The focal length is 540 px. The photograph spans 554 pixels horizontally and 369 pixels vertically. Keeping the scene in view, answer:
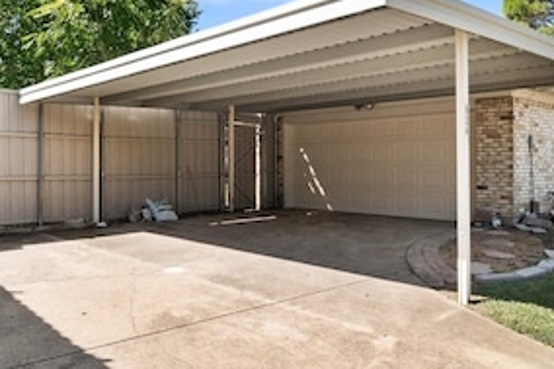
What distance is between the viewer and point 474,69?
8466 mm

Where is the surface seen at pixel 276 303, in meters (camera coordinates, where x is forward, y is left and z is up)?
(5.71, 0.03, -1.23)

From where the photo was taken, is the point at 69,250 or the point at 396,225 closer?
the point at 69,250

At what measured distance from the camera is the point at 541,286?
20.9 ft

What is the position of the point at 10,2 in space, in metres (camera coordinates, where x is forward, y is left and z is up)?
(20.41, 10.52, 7.17)

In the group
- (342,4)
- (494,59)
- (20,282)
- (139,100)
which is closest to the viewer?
(342,4)

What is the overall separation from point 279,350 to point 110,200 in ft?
29.0

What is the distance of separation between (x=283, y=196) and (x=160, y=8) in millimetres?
8034

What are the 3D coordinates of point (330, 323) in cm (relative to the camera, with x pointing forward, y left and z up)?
(509, -47, -127)

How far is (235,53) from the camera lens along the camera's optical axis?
698 cm

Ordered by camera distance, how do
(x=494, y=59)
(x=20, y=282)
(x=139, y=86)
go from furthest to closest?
(x=139, y=86) > (x=494, y=59) > (x=20, y=282)

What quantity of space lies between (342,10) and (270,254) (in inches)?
180

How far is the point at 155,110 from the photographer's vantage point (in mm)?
13161

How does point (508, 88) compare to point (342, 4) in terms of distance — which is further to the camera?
point (508, 88)

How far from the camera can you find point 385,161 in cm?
1345

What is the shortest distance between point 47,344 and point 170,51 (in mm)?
4194

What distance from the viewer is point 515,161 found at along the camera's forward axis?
447 inches

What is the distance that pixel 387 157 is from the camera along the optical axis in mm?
13399

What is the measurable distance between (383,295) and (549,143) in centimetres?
841

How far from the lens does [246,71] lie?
8.54 metres

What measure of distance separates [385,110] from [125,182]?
6.47m

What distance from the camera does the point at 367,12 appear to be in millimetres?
4830

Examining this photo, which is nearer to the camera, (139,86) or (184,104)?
(139,86)
